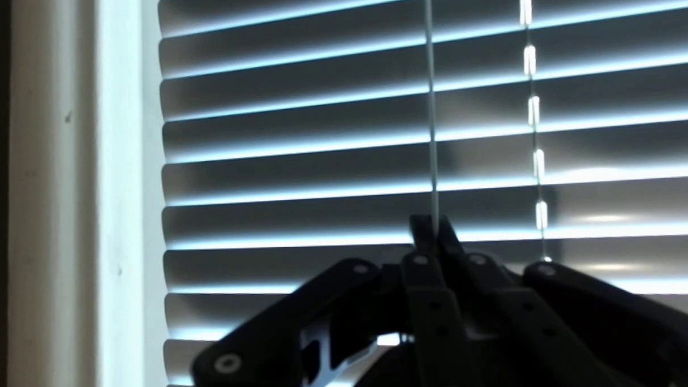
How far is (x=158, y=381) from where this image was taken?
9.94 inches

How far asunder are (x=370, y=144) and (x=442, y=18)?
80mm

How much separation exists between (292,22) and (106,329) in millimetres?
198

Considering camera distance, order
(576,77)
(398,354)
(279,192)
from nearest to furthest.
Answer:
(398,354) → (576,77) → (279,192)

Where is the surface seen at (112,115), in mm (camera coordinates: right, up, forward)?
(-124, 42, 224)

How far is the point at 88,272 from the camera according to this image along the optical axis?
0.21m

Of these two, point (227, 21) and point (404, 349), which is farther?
point (227, 21)

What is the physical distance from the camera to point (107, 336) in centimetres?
21.2

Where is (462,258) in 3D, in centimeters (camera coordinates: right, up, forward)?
(3.7, -2.0, 12.8)

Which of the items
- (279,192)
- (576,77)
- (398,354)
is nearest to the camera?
(398,354)

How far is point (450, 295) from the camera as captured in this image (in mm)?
101

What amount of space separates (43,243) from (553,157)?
0.852 ft

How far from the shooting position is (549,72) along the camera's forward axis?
0.712 feet

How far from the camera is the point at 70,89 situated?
0.704 feet

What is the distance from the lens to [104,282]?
212 mm

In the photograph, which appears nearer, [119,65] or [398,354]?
[398,354]

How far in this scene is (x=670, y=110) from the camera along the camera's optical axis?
20.4 centimetres

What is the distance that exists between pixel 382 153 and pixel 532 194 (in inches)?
3.28

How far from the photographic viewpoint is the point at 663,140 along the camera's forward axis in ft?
0.67

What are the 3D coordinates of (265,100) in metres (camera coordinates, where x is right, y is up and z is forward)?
(-0.048, 0.056, 0.254)

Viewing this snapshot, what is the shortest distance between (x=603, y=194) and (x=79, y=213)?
26.5 cm

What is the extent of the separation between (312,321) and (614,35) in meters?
0.21

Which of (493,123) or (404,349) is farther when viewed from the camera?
(493,123)
